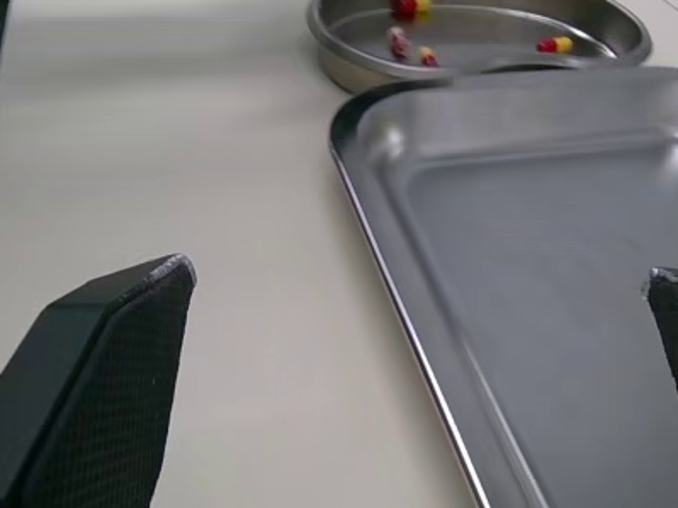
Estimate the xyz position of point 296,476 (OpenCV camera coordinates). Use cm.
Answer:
(-1.1, 5.8, 17.4)

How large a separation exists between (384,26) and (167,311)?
0.30 metres

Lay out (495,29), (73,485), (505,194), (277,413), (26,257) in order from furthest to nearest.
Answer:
(495,29)
(505,194)
(26,257)
(277,413)
(73,485)

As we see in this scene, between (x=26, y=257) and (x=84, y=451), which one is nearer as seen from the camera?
(x=84, y=451)

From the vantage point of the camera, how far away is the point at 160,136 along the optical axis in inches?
10.82

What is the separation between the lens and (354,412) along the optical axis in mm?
188

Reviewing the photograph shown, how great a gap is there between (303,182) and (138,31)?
0.14 m

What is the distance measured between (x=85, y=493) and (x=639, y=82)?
0.30 meters

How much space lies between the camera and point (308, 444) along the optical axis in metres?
0.18

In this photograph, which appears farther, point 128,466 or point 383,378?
point 383,378

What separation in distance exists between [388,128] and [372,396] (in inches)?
4.60

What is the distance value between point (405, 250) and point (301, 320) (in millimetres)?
39

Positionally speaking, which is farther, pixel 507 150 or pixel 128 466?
pixel 507 150

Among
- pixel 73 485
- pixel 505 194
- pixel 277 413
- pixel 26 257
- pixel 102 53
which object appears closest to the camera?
pixel 73 485

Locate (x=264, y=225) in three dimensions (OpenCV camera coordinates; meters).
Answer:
(-0.027, -0.010, 0.241)

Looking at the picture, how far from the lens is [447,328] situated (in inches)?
7.40

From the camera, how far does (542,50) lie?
34.4 centimetres

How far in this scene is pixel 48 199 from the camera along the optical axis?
24.4 cm

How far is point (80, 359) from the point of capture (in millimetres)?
67

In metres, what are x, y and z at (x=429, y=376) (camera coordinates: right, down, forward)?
(0.024, 0.032, 0.173)

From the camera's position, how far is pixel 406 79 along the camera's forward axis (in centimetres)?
28.4

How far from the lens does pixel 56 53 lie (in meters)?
0.32

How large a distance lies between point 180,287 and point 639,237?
8.27 inches
